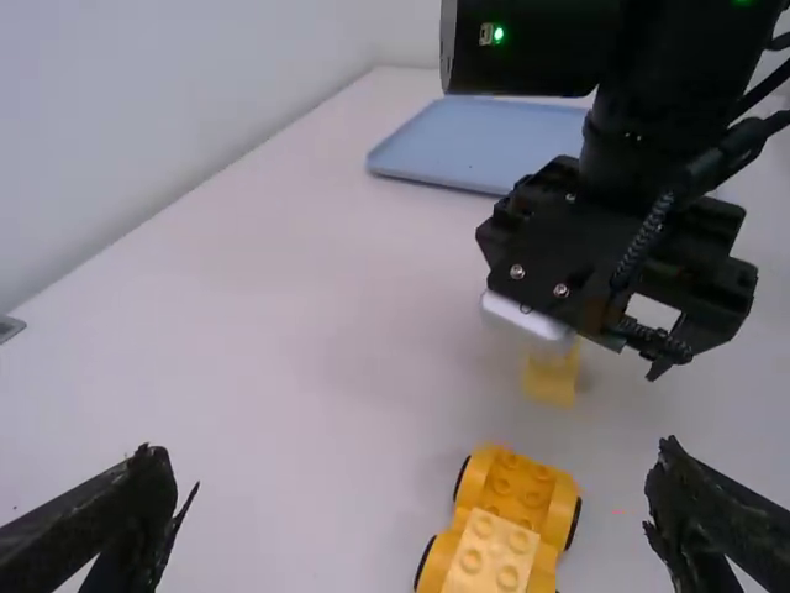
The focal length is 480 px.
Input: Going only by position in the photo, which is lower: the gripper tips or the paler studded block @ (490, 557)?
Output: the paler studded block @ (490, 557)
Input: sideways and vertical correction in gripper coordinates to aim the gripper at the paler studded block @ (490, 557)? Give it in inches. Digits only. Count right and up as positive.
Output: [1.4, -4.6]
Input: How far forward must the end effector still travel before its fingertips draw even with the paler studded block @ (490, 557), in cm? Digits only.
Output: 6.5
